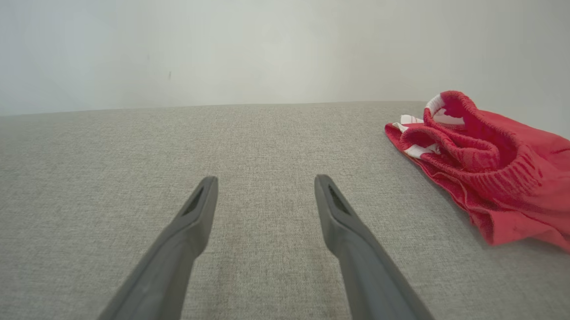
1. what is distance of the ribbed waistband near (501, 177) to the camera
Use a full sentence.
From the lens, the ribbed waistband near (501, 177) is about 14.2 cm away.
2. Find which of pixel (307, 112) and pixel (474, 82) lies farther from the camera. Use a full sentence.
Between pixel (474, 82) and pixel (307, 112), the one that lies farther from the camera is pixel (474, 82).
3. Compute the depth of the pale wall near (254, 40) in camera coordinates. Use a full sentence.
The pale wall near (254, 40) lies at roughly 46.2 cm from the camera.
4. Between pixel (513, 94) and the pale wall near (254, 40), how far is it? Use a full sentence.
distance from the pale wall near (254, 40) to pixel (513, 94) is roughly 57.6 cm
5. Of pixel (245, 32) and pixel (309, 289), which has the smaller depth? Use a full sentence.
In the comparison between pixel (245, 32) and pixel (309, 289), the closer to the camera is pixel (309, 289).
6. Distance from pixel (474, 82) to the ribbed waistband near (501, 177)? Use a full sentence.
The actual distance between the ribbed waistband near (501, 177) and pixel (474, 82) is close to 50.5 cm.
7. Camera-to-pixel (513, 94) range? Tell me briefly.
The scene depth at pixel (513, 94) is 54.4 cm.
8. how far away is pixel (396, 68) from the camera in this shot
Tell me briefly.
Looking through the camera, pixel (396, 68) is about 50.5 cm away.
